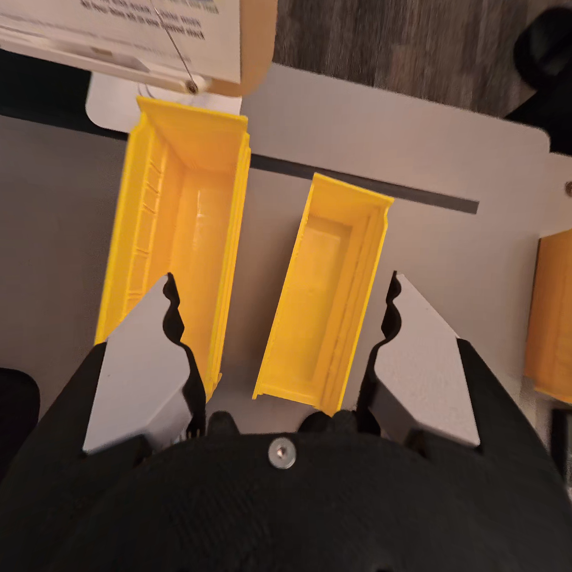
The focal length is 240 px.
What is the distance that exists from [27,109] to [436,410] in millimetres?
601

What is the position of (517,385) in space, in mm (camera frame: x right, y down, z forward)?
(401, 173, 417)

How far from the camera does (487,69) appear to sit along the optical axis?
3.967ft

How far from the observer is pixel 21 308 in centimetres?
35.2

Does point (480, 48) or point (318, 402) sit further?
point (480, 48)

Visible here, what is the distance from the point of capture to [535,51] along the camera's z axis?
3.763ft

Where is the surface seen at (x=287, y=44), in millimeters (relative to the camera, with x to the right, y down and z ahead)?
(9, -1143, 1136)

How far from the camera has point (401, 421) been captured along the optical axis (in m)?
0.062

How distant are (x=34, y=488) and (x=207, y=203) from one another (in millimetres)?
328

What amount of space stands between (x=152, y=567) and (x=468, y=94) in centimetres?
179.0

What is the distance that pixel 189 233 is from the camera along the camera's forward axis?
0.329 meters

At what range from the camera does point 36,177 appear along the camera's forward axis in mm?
359

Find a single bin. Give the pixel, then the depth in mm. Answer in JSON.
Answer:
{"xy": [322, 297], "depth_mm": 392}

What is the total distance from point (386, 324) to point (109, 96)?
20.19 inches

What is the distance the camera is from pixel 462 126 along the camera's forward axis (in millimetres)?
423

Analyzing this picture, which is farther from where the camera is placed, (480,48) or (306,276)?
(480,48)

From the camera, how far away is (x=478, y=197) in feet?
1.385

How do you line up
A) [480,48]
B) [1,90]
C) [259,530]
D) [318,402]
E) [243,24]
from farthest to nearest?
1. [480,48]
2. [1,90]
3. [318,402]
4. [243,24]
5. [259,530]
